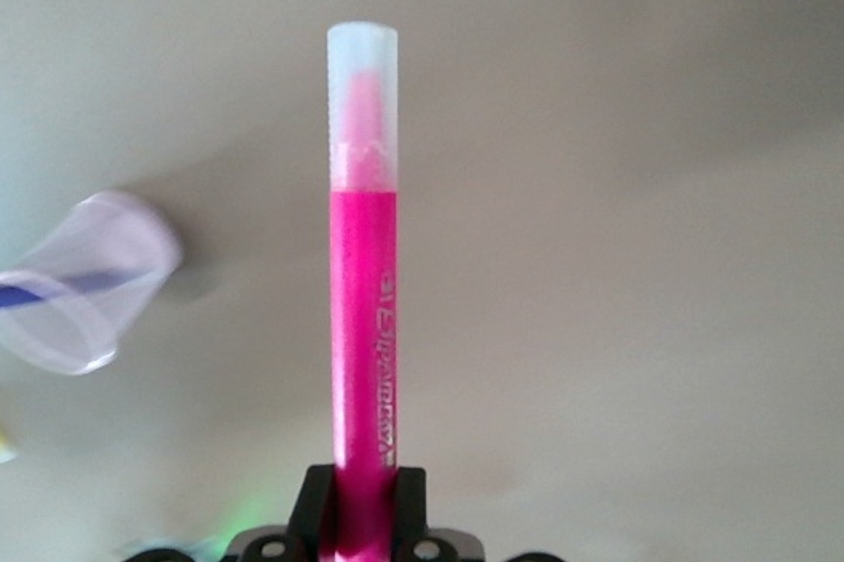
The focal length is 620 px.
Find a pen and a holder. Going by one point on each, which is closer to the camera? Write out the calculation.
Pen: pixel (362, 296), depth: about 14.0 cm
Holder: pixel (85, 283), depth: about 38.8 cm
Depths: 14.0 < 38.8
Closer to the camera: pen
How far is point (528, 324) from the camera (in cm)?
42.5
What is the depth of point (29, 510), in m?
0.948
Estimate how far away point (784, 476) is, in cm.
46.1
